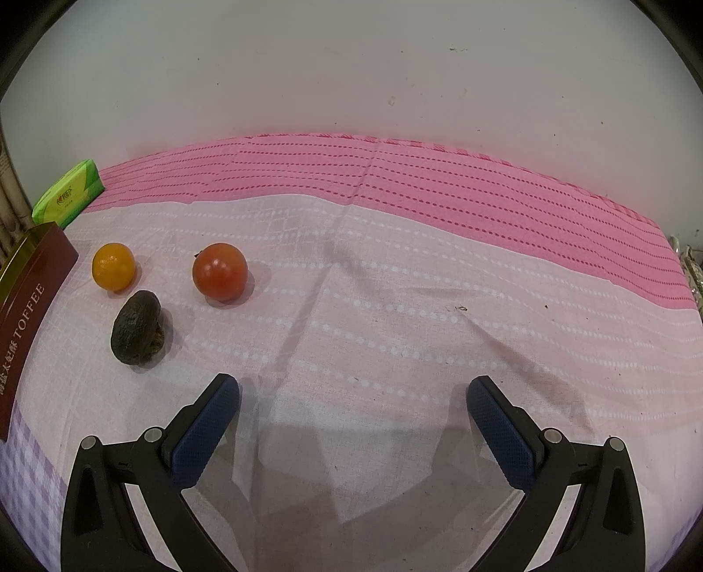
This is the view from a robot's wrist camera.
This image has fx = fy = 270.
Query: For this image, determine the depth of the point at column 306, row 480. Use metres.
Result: 0.085
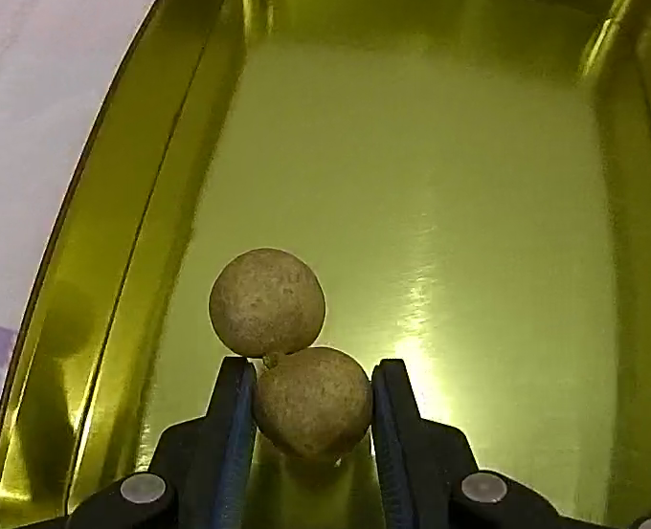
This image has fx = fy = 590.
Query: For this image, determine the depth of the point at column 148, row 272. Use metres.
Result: 0.170
